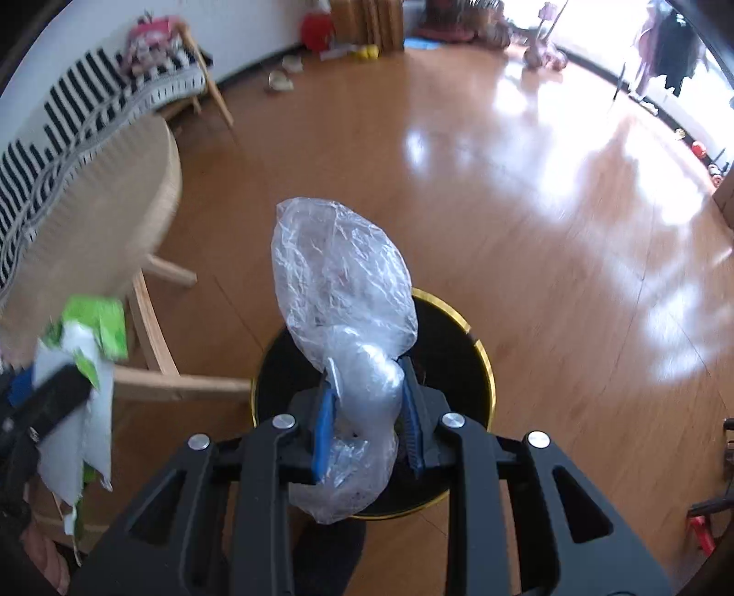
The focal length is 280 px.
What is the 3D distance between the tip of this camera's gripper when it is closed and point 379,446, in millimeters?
34

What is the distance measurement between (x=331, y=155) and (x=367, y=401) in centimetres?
86.9

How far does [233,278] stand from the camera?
655 millimetres

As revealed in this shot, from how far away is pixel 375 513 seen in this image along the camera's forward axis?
0.699ft

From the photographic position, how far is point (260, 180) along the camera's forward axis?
0.804 metres

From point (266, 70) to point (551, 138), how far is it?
187.9cm

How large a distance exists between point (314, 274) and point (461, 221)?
0.591 m

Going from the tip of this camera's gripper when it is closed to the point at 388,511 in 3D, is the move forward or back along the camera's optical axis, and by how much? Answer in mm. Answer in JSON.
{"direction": "forward", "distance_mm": 85}

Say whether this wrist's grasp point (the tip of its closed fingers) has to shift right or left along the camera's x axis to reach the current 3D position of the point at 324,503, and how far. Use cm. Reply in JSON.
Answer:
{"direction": "left", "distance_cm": 2.1}

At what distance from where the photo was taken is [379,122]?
2.840 ft

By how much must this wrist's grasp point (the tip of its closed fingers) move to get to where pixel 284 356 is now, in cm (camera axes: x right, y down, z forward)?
(-9.8, 2.8, 18.3)

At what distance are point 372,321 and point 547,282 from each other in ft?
1.927

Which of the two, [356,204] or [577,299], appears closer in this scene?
[577,299]

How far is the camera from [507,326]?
521 millimetres

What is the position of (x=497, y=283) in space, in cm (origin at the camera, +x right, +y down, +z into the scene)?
(27.7, -3.7, 56.1)

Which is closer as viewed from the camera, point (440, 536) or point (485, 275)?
point (440, 536)

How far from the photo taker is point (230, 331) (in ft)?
1.952

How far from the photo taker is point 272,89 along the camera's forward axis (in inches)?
46.61

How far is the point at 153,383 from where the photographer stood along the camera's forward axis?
0.281 meters

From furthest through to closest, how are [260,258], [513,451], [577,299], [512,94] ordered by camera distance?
[512,94] → [260,258] → [577,299] → [513,451]

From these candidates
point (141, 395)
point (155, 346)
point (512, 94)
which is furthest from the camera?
point (512, 94)

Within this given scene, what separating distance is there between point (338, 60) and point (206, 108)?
0.895 meters

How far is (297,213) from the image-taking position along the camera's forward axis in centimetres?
15.4

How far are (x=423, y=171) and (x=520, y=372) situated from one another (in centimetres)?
57.9

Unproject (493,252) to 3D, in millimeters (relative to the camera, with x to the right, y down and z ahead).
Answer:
(286, -110, 593)

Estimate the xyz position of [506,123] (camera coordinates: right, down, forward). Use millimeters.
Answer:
(522, -670, 813)
